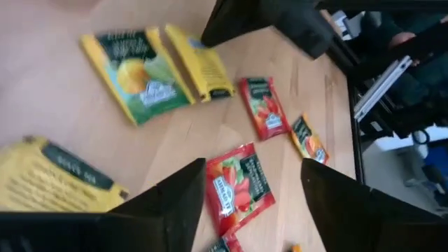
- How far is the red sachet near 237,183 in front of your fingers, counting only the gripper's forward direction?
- Approximately 8 cm.
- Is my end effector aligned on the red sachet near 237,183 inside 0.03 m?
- No
